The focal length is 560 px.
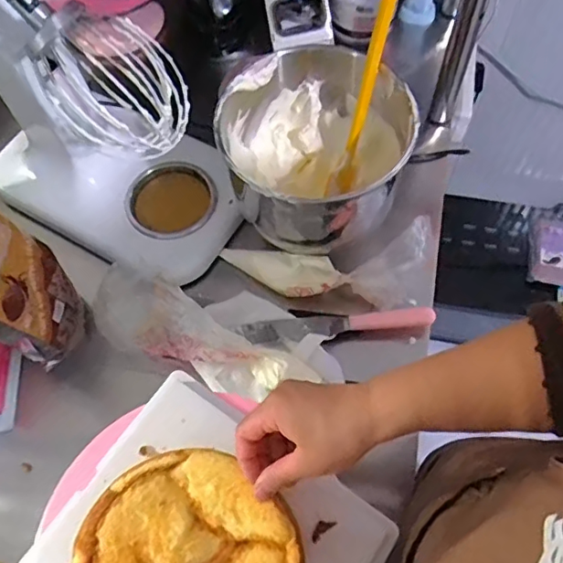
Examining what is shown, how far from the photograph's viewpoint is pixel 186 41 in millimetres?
1020

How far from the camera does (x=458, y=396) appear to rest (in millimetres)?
410

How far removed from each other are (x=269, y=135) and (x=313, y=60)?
0.113m

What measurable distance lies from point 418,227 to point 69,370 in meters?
0.492

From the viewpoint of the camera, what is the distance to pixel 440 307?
1.305m

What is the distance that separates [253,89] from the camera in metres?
0.673

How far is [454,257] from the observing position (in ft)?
4.233

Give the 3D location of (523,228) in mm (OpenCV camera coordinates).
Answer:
(569, -126, 1312)

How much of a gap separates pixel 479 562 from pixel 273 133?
58.6 cm

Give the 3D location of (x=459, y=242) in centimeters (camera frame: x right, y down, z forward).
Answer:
(41.4, -9.1, 130.0)

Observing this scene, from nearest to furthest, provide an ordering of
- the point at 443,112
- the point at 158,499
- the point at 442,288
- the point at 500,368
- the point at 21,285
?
the point at 500,368 < the point at 158,499 < the point at 21,285 < the point at 443,112 < the point at 442,288

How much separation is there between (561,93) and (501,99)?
0.386ft

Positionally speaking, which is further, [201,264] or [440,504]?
[201,264]

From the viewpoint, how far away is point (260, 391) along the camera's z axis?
0.669 meters

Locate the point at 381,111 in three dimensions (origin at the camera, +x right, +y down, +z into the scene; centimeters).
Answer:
(12.6, -21.4, 70.2)

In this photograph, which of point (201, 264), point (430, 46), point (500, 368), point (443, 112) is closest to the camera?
point (500, 368)

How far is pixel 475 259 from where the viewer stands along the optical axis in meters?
1.286

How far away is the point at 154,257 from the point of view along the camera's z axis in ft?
2.520

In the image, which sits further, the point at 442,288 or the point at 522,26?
the point at 442,288

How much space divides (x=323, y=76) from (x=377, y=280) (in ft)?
0.917

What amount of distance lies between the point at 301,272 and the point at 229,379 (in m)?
0.164

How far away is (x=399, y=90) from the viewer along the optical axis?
0.663m

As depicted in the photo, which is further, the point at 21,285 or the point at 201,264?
the point at 201,264
